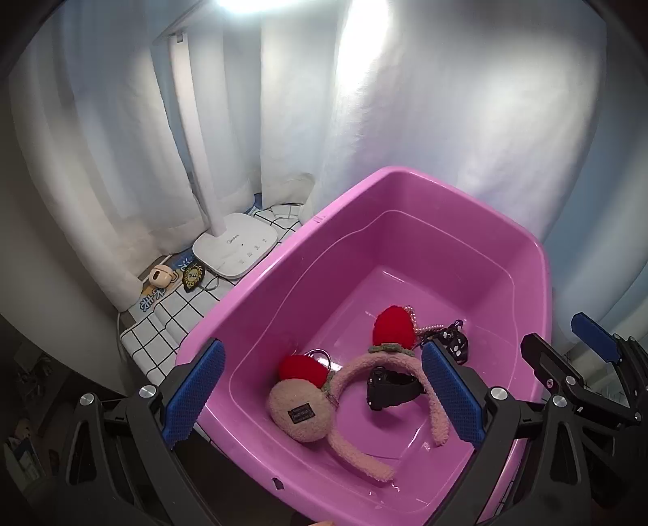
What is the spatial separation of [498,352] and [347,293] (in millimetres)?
234

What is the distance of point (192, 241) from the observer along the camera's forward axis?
44.5cm

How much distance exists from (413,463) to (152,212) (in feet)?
1.866

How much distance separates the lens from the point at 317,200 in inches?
15.41

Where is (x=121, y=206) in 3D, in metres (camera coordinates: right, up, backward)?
(-0.356, 0.112, -0.319)

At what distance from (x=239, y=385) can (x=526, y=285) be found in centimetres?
34.0

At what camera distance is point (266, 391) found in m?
0.268

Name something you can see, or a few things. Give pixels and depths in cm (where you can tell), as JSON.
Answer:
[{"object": "checked cloth", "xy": [162, 332], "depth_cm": 33.9}, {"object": "red pompom", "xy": [393, 328], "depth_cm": 30.0}, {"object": "metal ring", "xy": [320, 356]}, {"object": "round tan plush ball", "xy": [301, 411], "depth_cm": 22.5}, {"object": "pink tub", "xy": [405, 178], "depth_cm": 30.7}, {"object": "fuzzy pink headband", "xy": [409, 364], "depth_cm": 26.3}]

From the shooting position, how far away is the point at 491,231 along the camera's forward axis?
10.71 inches

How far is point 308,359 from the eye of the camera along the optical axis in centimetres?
28.9

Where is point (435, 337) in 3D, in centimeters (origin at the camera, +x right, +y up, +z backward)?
(16.4, -9.9, -33.2)

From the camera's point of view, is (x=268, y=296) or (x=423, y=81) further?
(x=423, y=81)

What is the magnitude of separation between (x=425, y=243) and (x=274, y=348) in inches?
10.14

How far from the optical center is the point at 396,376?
0.272 meters

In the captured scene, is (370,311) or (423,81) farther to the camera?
(370,311)

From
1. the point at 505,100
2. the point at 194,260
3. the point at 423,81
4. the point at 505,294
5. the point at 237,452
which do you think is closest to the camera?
the point at 237,452

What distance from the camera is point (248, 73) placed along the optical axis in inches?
13.26

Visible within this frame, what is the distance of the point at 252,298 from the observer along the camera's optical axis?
18.6cm
